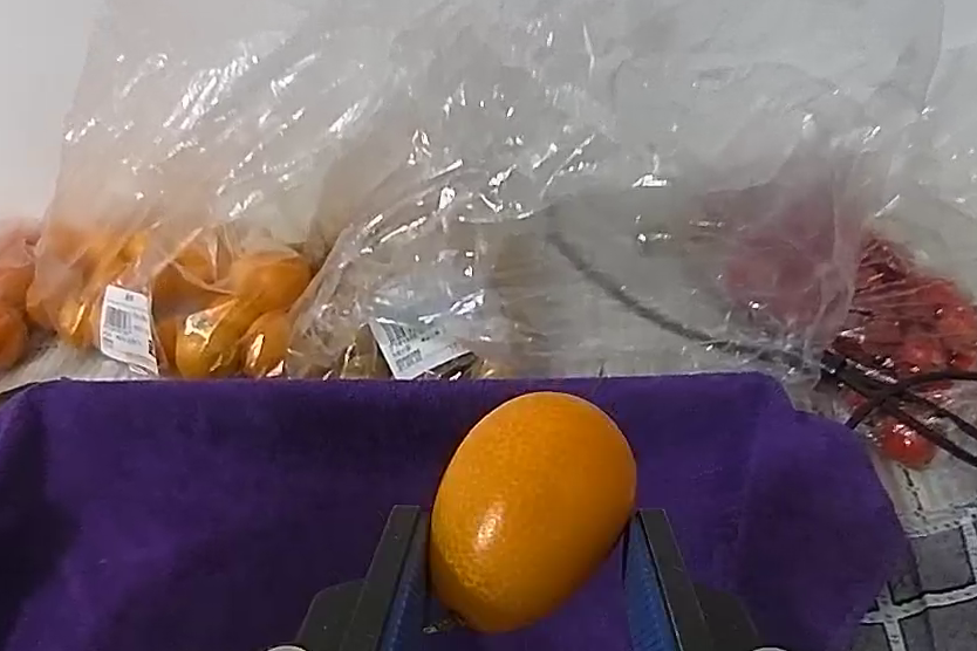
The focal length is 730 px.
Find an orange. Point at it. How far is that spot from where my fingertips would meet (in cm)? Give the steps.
Where the fingertips would meet: at (533, 546), depth ≈ 12.9 cm
Orange: at (537, 492), depth ≈ 11.0 cm
Ahead = object depth - fingertip depth = 11.0 - 12.9 = -1.9 cm
Right of the fingertips ≈ 0.0 cm
Down from the fingertips ≈ -1.4 cm
Distance = sqrt(ahead^2 + right^2 + down^2) = sqrt((-1.9)^2 + 0.0^2 + (-1.4)^2) = 2.4 cm
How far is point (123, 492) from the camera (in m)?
0.27
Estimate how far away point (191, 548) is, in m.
0.25
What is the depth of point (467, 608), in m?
0.11
